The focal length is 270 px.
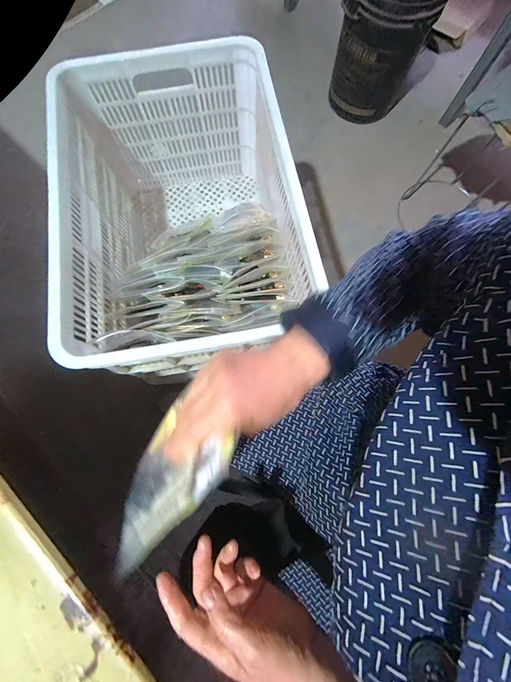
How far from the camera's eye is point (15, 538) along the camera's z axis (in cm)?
25.6

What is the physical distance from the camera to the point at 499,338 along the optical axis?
14.4cm

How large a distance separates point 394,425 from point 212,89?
0.756 metres

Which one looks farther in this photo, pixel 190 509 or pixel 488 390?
pixel 190 509

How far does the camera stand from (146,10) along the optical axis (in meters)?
1.428

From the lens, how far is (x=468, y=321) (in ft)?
0.526

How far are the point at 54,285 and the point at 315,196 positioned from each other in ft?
3.314

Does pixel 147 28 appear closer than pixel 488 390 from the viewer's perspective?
No

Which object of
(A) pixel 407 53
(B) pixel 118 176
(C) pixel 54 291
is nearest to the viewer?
(C) pixel 54 291

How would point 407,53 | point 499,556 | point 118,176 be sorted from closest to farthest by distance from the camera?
point 499,556 → point 118,176 → point 407,53

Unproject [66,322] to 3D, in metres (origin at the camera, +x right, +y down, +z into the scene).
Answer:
(-0.286, -0.028, 0.412)

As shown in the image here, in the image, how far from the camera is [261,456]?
43.2cm

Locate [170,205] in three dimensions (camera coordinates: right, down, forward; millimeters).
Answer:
(-248, -395, 792)

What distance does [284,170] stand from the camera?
1.554 feet

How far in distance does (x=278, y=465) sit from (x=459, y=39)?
1.941 m

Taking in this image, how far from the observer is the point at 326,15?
1278 millimetres

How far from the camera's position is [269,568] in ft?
1.576

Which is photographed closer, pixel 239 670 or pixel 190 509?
pixel 190 509

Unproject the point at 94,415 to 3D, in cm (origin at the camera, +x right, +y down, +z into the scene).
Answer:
(-65.8, 30.3, 111.4)

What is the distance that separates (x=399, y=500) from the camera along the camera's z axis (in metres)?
0.170

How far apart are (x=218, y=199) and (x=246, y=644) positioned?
884mm

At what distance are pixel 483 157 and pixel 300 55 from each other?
106.9 centimetres

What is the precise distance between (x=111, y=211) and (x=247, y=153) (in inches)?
15.35
